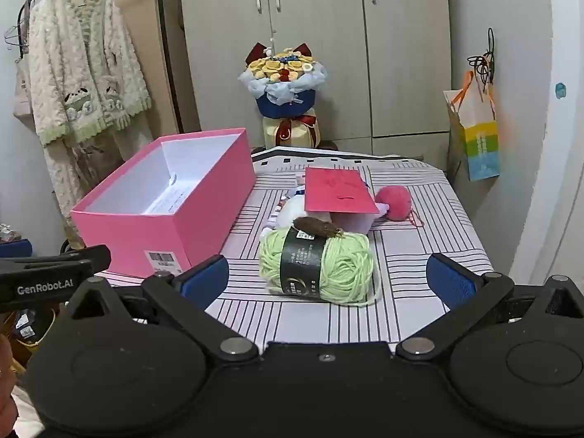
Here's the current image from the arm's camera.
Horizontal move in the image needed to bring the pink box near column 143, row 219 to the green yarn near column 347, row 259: right.
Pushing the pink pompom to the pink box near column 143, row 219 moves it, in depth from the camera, closer
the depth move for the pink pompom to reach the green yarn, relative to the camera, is closer
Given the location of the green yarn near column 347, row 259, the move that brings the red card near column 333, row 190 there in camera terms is 0.4 in to the right, 2.7 in down and 4.6 in back.
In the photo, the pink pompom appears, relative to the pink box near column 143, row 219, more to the right.
